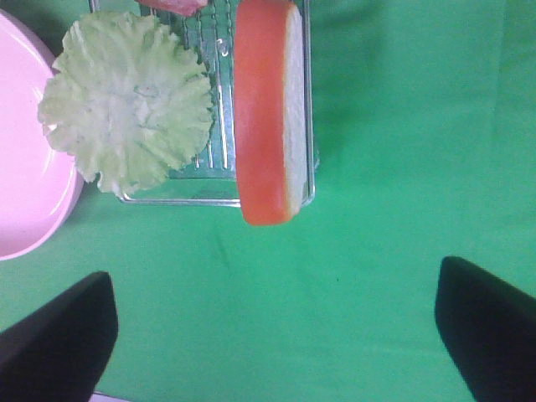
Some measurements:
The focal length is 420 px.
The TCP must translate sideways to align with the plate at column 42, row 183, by 0.18 m to the left.
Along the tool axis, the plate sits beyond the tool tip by 0.23 m.
